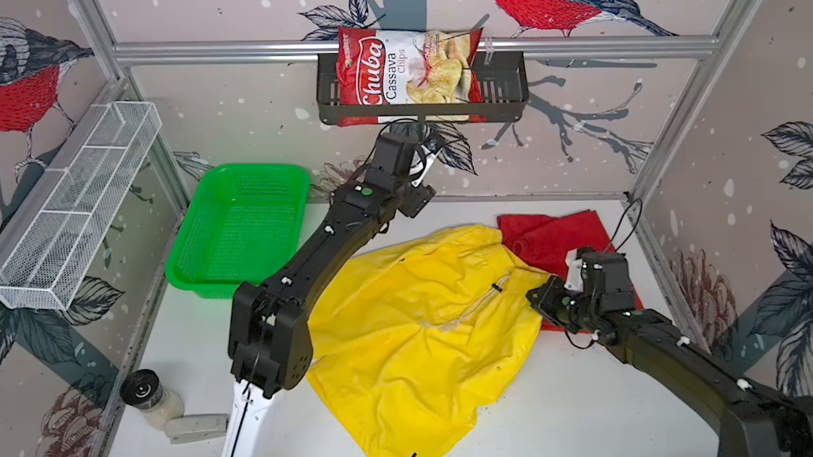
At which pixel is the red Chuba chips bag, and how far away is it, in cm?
(386, 76), 89.2 cm
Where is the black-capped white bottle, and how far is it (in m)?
(142, 388), 0.792 m
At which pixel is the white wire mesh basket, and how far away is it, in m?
(120, 134), 0.929 m
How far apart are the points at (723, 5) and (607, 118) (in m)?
0.289
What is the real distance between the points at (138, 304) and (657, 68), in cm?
125.5
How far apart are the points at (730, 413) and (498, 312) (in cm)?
52.6
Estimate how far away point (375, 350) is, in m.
0.946
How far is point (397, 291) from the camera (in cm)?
103.4
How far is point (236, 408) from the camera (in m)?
0.616
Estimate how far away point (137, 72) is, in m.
0.991
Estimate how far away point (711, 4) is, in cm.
90.2
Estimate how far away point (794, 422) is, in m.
0.468
